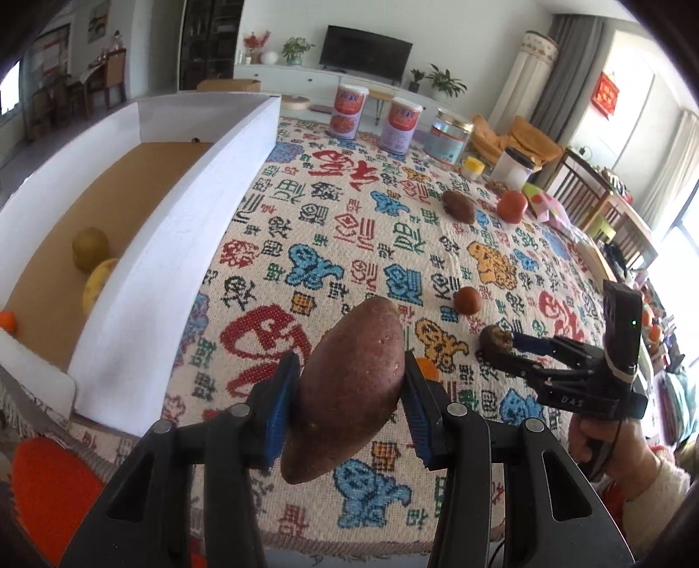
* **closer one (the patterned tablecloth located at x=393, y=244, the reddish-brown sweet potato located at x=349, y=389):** reddish-brown sweet potato
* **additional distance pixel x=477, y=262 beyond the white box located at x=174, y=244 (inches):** 7.3
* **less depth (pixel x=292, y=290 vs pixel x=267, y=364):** pixel x=267, y=364
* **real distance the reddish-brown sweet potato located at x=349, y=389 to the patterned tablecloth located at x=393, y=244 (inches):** 10.3
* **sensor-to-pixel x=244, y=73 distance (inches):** 79.5
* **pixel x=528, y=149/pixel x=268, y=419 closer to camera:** pixel x=268, y=419
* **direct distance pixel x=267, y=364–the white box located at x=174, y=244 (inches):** 4.5
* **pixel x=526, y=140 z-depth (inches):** 68.1
